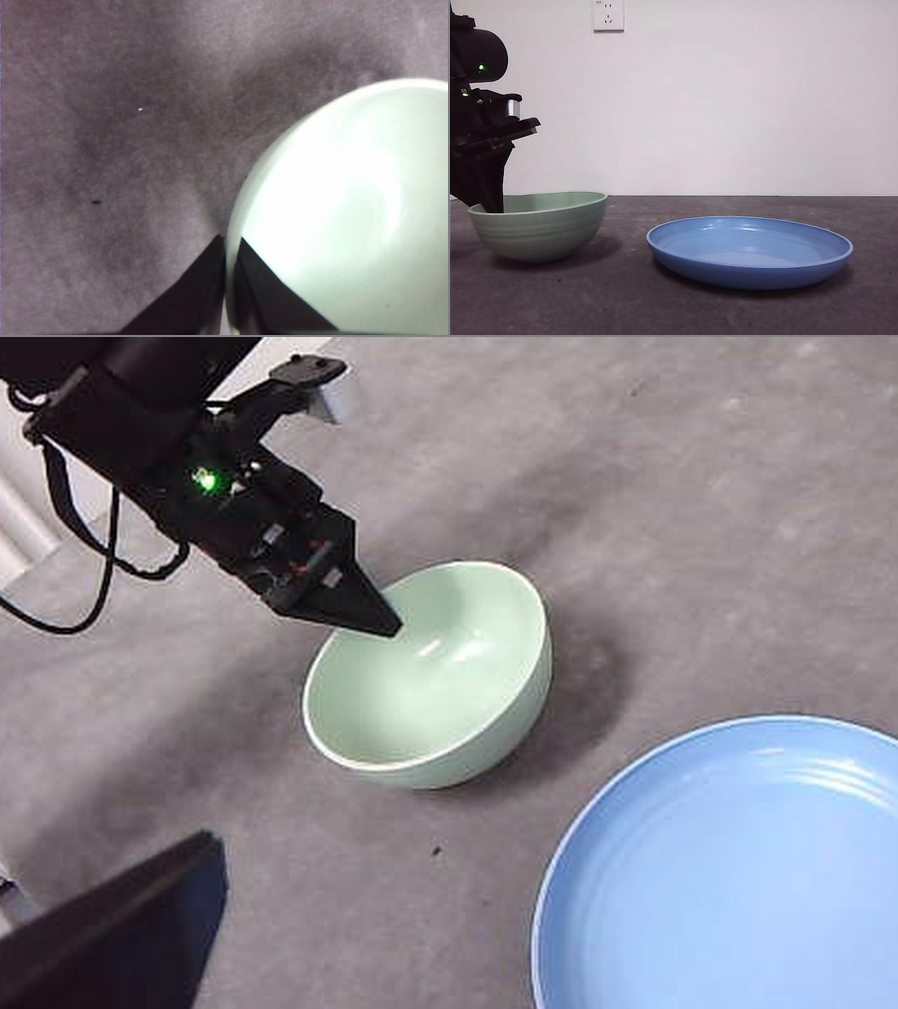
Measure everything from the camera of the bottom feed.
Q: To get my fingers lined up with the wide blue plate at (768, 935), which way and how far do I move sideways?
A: 7.4 cm right
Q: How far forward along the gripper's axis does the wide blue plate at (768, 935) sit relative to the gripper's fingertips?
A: Around 23.5 cm
